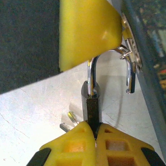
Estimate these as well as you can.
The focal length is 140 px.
Aiming the end effector at the padlock at (92, 105) requires, in the camera image, a move up.
